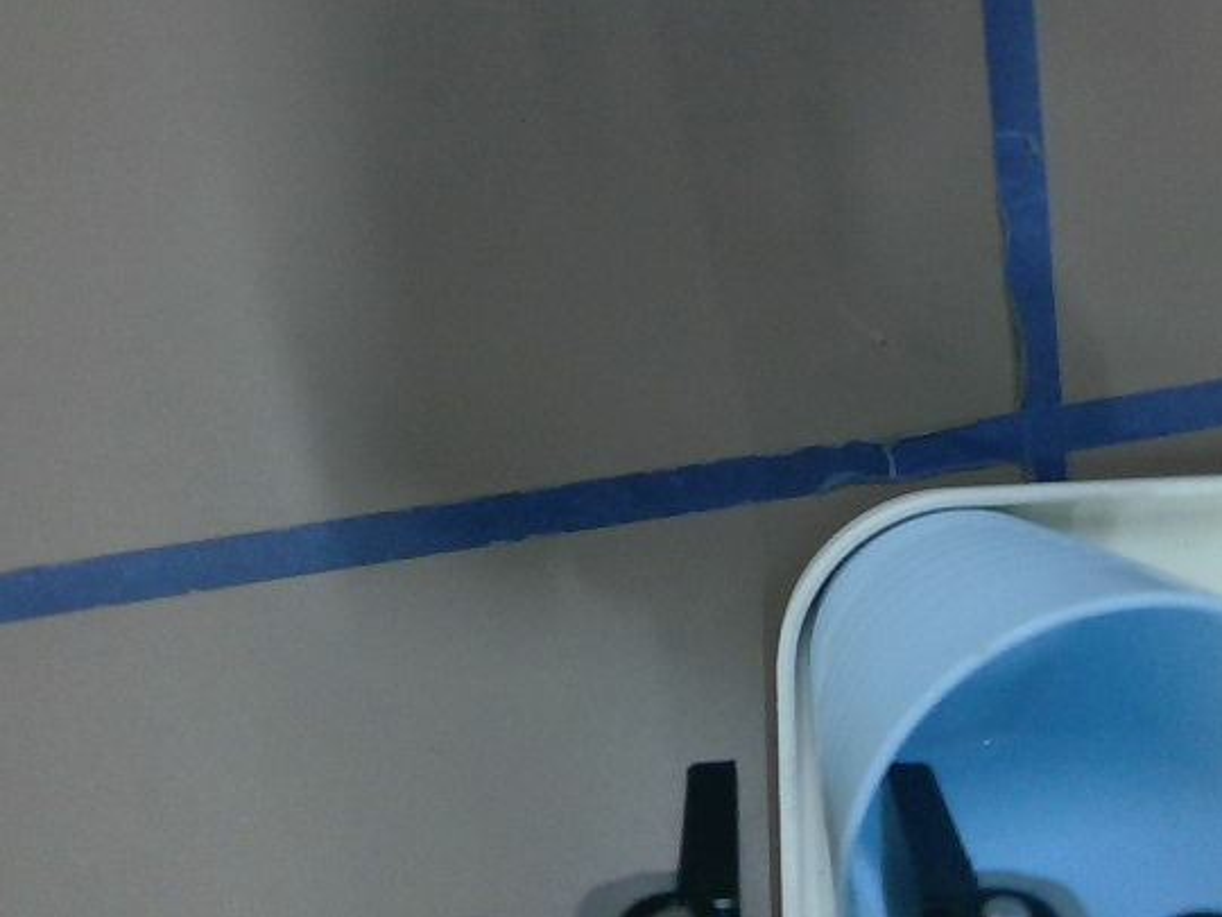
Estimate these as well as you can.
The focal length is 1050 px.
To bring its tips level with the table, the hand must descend 5 cm.
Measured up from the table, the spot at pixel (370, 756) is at 0 cm.
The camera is 20 cm above the table.
